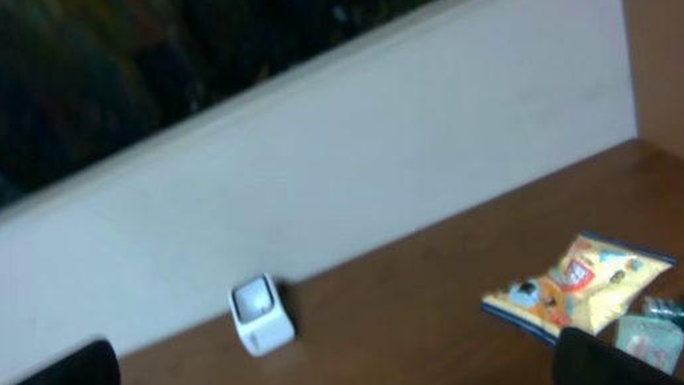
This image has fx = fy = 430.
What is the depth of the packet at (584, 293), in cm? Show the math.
Physical size ≈ 11.0 cm
Endpoints: (561, 257), (605, 326)
Apparent size = sqrt((605 - 561)^2 + (326 - 257)^2) = 82 px
Distance from the camera = focal length * physical size / apparent size = 430 * 11.0 / 82 = 57.7 cm
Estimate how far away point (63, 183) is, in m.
0.786
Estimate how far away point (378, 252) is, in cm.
87.4
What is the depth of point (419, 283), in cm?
75.4
